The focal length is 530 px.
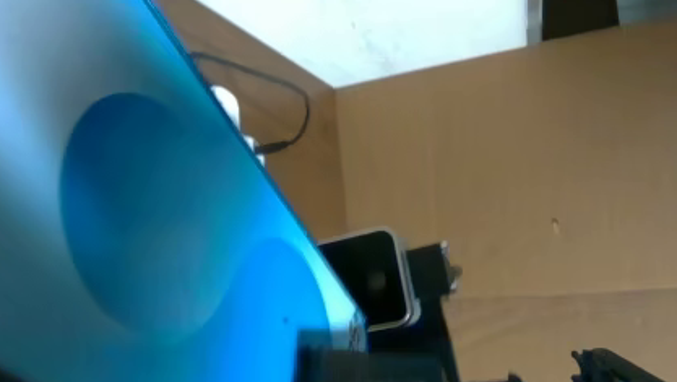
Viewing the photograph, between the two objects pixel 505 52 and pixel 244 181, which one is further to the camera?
pixel 505 52

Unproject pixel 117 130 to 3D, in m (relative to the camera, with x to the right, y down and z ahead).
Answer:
(-0.036, -0.010, 0.085)

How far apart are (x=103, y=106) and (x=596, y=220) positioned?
0.86 m

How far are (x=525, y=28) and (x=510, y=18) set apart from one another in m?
0.06

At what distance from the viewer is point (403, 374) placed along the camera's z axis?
15.9 cm

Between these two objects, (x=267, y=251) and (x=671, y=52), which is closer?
(x=267, y=251)

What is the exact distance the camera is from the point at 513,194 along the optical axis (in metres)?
0.87

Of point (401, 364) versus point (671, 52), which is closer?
point (401, 364)

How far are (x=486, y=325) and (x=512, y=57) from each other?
1.475 feet

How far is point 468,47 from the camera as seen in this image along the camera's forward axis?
2.845 ft

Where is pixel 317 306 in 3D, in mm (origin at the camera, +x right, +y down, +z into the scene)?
(-6, 32, 148)

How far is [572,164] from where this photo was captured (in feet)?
2.75

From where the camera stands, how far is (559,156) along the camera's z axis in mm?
846

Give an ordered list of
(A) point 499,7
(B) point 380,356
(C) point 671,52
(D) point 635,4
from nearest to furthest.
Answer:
(B) point 380,356
(A) point 499,7
(C) point 671,52
(D) point 635,4

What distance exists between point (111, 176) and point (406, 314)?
0.16m

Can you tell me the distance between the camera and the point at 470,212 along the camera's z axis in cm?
89.8

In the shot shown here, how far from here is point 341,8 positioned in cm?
67.4

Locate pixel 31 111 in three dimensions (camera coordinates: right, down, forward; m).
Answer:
(-0.041, -0.011, 0.069)

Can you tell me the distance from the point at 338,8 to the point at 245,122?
18.7cm

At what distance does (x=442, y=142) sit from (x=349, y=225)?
0.743 ft

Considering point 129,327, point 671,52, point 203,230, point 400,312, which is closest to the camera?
point 129,327

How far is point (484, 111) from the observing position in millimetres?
895

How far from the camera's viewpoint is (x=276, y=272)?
0.13m
